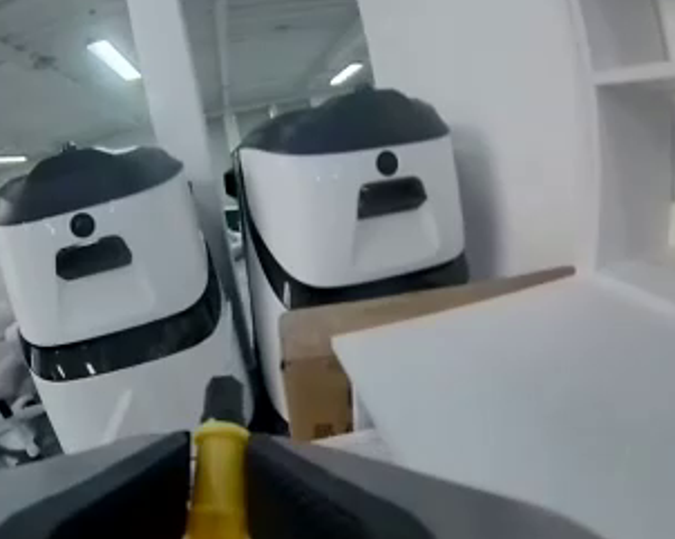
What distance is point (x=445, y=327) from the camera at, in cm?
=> 36.7 cm
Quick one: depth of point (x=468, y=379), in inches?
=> 11.4 in
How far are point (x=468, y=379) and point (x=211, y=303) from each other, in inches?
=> 25.4 in
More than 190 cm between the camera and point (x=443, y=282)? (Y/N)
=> N
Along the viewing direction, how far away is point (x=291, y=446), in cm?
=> 9.4 cm
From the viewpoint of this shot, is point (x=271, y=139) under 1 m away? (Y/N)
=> Y
